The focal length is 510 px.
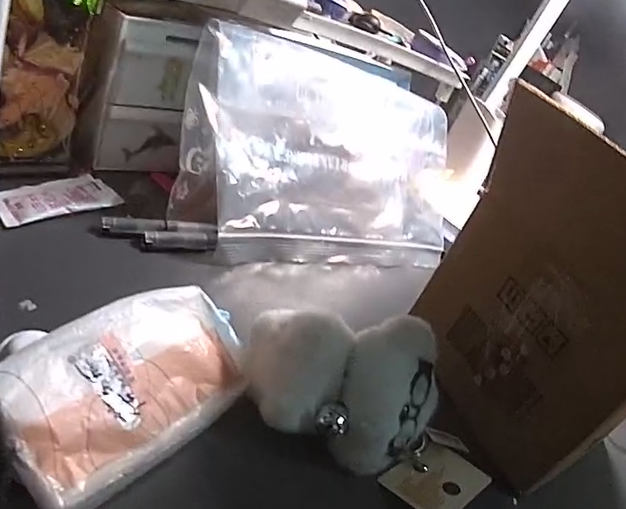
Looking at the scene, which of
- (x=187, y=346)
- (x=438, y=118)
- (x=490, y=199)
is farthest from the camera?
(x=438, y=118)

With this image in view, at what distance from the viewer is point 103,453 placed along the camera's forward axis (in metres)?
0.155

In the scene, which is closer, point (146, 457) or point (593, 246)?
point (146, 457)

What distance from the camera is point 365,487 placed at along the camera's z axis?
0.212m

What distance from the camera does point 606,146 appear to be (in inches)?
7.78

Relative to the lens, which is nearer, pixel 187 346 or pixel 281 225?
pixel 187 346

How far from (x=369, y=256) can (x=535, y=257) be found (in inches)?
6.35

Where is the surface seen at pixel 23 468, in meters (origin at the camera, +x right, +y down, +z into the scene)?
(-0.096, 0.068, 0.136)

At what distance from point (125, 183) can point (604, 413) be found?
13.38 inches

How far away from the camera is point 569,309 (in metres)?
0.231

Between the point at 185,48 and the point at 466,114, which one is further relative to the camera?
the point at 466,114

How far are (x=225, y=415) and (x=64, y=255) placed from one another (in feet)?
0.447

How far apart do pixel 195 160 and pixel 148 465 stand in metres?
0.205

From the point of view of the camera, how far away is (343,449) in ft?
0.679

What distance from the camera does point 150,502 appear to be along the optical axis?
16.6 centimetres

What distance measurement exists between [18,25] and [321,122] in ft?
0.720

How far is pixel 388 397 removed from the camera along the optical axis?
202 millimetres

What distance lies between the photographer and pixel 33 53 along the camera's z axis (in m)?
0.285

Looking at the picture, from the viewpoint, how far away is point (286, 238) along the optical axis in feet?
1.115

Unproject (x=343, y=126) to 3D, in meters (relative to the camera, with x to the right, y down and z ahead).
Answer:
(0.024, -0.097, 0.375)

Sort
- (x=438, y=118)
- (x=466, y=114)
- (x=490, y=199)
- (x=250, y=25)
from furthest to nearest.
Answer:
(x=466, y=114) → (x=438, y=118) → (x=250, y=25) → (x=490, y=199)

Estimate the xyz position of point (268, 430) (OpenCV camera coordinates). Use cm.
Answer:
(-1.9, 7.9, 21.8)

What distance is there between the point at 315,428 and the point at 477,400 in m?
0.122
